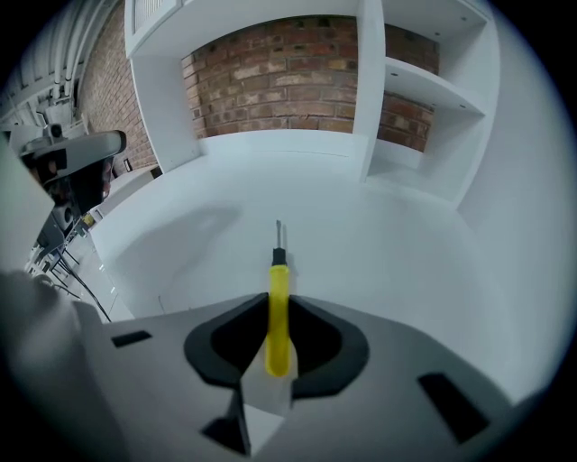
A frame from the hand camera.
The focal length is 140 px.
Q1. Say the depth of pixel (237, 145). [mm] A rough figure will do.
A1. 510 mm

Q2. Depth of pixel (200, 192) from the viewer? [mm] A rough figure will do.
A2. 268 mm

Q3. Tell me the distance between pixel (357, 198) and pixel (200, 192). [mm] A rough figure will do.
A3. 321 mm

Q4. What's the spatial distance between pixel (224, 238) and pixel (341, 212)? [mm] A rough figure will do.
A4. 174 mm

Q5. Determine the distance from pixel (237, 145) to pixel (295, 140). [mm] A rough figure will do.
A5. 251 mm

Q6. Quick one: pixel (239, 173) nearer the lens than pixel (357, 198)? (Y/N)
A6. N

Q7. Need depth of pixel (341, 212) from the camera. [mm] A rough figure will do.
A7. 200 mm

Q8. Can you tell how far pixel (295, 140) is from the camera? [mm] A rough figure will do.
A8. 439 mm

